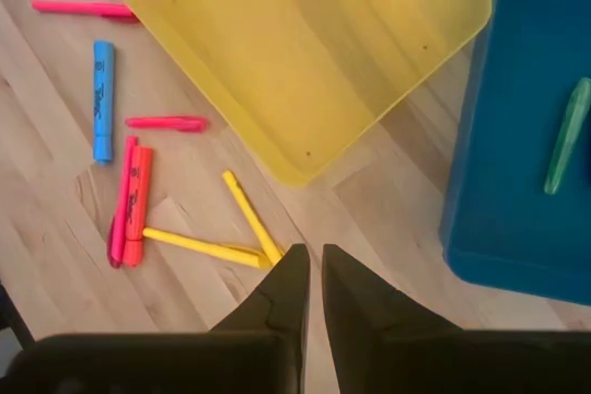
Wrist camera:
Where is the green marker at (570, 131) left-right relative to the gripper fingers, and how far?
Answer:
8 inches to the right.
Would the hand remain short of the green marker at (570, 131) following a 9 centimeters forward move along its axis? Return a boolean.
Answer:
True
